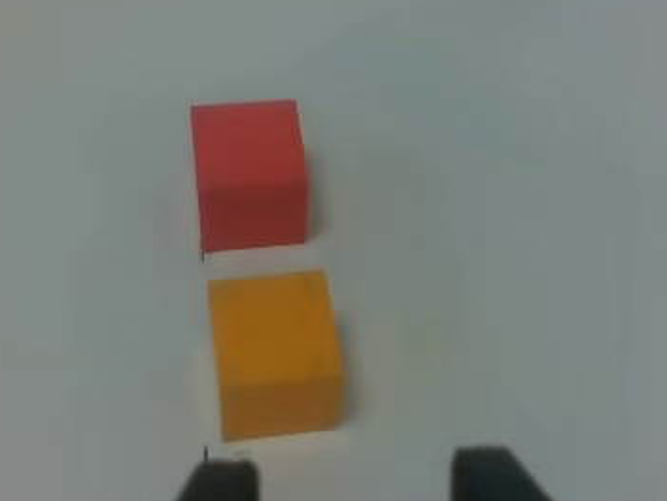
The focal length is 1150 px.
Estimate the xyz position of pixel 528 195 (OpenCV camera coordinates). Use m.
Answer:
(0.077, -0.022, 0.459)

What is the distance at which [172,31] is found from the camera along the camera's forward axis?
50.3 cm

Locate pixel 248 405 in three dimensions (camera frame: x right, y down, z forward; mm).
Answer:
(-27, 49, 365)

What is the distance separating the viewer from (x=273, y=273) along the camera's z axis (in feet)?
1.404

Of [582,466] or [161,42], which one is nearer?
[582,466]

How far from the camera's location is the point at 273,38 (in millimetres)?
504

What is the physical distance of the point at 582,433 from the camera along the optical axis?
39.5cm

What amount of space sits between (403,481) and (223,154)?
0.421ft

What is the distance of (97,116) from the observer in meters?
0.469

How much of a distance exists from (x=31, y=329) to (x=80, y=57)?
0.455ft

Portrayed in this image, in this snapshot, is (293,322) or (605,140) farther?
(605,140)

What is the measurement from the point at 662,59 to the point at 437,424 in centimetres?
21.7

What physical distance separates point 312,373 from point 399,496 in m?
0.053

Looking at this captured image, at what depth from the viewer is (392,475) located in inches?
14.98

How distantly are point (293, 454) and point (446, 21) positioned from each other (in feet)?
0.748

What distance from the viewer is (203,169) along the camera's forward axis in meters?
0.401

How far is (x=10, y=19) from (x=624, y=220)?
0.899 ft

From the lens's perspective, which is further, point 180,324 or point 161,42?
point 161,42

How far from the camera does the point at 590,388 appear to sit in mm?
407

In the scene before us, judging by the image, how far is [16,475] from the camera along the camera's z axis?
1.217ft

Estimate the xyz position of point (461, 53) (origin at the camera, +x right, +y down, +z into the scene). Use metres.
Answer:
(0.057, -0.087, 0.507)
